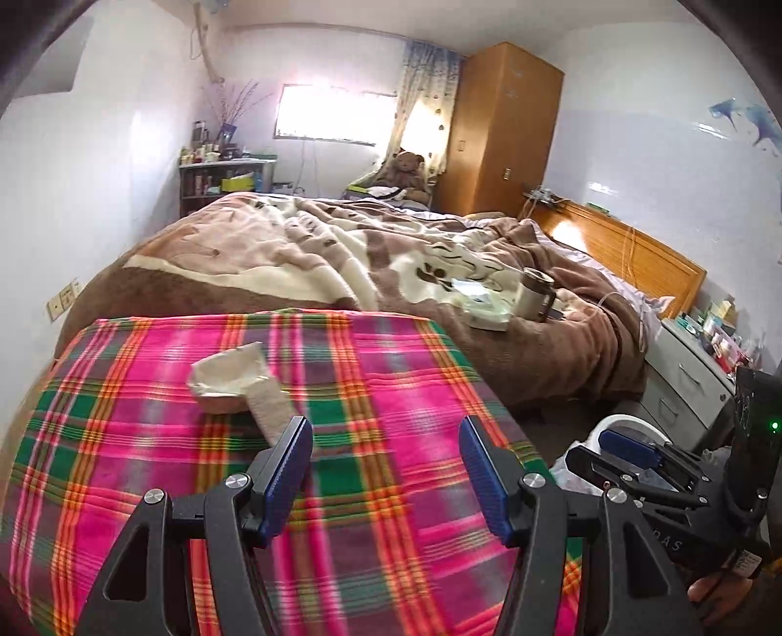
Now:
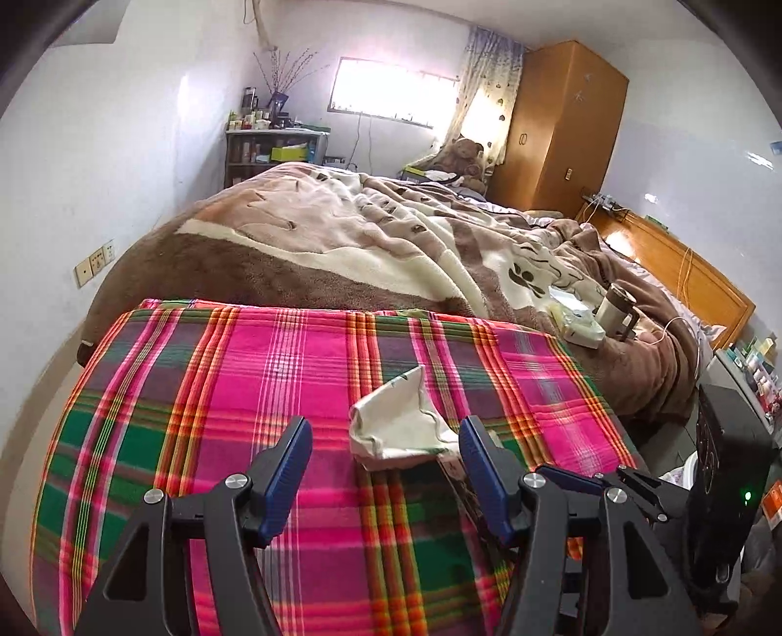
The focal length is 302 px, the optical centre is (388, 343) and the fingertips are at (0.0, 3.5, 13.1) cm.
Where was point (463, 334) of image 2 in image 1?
[318, 322]
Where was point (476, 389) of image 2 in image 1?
[315, 362]
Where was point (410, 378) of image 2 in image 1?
[245, 351]
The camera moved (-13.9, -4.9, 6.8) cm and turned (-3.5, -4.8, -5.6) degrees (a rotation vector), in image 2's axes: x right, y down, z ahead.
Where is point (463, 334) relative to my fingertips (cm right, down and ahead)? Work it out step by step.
Same point in image 1: (318, 322)
Lens distortion: small
With the camera's turn undone = (318, 322) rotated by (3.5, 4.8, 5.6) degrees = (347, 298)
Shift in x = 347 - 463 = -116 px
Pixels from centre = 347 - 388 = -41 px
Depth = (focal length * move right - pixels from centre * move ahead) / shift = (302 * (-13.9) - (-41) * 6.8) / (-116) = (-4197.8 - (-278.8)) / (-116) = -3919 / (-116) = 33.8 cm
Right of the camera ~ 8.6 cm
Down from the camera ~ -1.0 cm
Offset = (right, down, depth) - fingertips = (8.6, -1.0, 33.8) - (0.0, 3.5, 13.1) = (8.6, -4.5, 20.7) cm
Between the fingers? no
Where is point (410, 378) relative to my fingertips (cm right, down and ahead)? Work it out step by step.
Same point in image 1: (245, 351)
Lens distortion: too large to triangulate
Estimated depth ~ 22.5 cm
Right of the camera = (x - centre x) * depth / focal length = (410 - 388) * 22.5 / 302 = 1.6 cm
Down from the camera = (y - centre y) * depth / focal length = (378 - 343) * 22.5 / 302 = 2.6 cm
Offset = (right, down, depth) - fingertips = (1.6, 2.6, 22.5) - (0.0, 3.5, 13.1) = (1.6, -0.9, 9.4) cm
Between the fingers? no
